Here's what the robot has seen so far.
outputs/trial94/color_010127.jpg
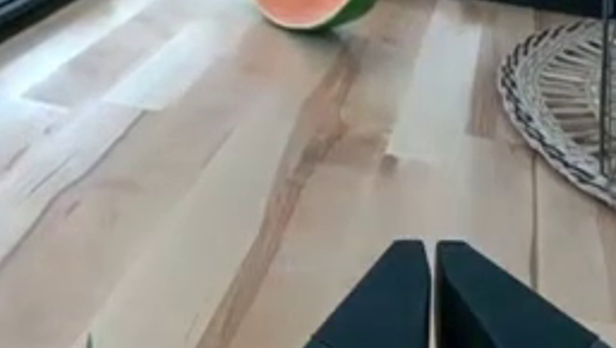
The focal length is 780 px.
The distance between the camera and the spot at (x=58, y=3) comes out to 47.5 cm.
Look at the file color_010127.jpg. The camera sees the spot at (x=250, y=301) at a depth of 28.3 cm.
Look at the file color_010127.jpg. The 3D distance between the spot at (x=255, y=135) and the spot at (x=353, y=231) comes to 7.6 cm.
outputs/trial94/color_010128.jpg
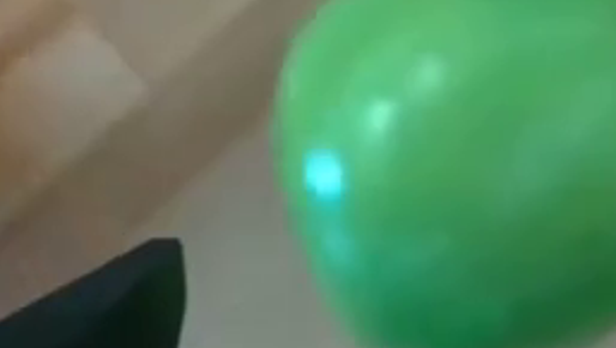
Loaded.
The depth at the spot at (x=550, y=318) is 12.1 cm.
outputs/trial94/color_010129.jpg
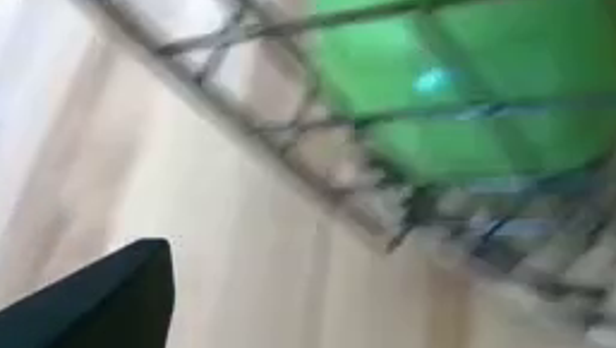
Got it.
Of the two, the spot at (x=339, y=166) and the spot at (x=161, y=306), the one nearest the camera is the spot at (x=161, y=306).
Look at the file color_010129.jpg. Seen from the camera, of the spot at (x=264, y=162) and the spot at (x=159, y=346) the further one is the spot at (x=264, y=162).
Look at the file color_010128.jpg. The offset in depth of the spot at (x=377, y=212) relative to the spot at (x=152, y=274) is 2.6 cm.
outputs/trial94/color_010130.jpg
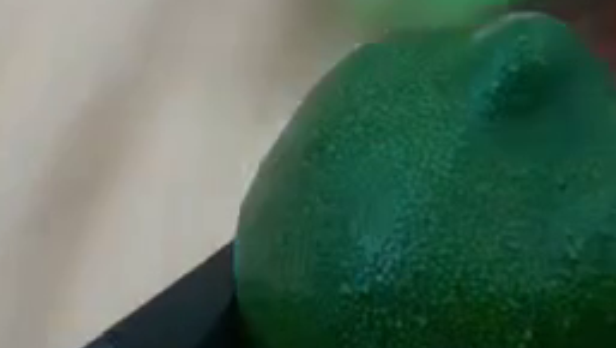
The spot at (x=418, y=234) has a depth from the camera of 7.1 cm.
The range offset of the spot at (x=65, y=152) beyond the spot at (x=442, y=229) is 17.2 cm.
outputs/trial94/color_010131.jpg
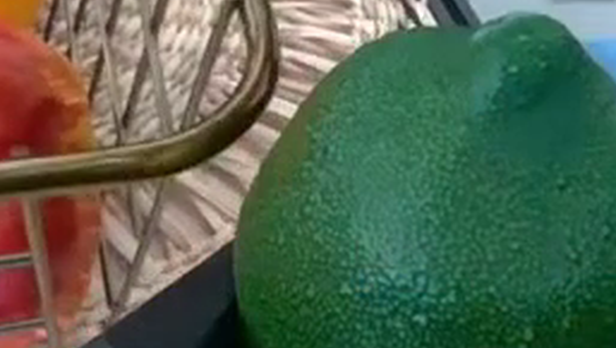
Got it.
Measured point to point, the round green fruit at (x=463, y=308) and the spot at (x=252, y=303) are 2.4 cm apart.
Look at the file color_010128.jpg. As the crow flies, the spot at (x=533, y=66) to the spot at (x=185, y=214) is 10.1 cm.
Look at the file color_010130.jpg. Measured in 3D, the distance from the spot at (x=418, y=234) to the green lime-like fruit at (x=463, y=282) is 0.6 cm.
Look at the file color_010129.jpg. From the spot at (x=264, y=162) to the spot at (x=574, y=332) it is 11.6 cm.
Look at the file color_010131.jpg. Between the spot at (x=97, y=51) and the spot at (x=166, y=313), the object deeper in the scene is the spot at (x=97, y=51).
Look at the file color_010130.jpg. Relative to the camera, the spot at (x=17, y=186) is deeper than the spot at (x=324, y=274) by 16.1 cm.
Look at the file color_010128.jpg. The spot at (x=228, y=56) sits 18.5 cm from the camera.
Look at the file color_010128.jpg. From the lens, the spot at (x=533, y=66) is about 11.6 cm away.
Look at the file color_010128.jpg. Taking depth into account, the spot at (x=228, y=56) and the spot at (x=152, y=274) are 9.8 cm apart.
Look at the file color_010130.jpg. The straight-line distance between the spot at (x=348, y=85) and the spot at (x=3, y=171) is 18.2 cm.
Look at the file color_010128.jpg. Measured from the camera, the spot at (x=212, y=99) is 18.6 cm away.
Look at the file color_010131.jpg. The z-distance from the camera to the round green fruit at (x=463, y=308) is 7.0 cm.
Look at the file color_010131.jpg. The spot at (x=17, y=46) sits 14.3 cm from the camera.
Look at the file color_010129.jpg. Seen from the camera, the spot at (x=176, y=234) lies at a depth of 25.7 cm.
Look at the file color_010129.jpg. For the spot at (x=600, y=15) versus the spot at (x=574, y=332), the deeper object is the spot at (x=574, y=332).
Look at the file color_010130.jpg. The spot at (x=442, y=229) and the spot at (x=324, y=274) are 1.3 cm apart.
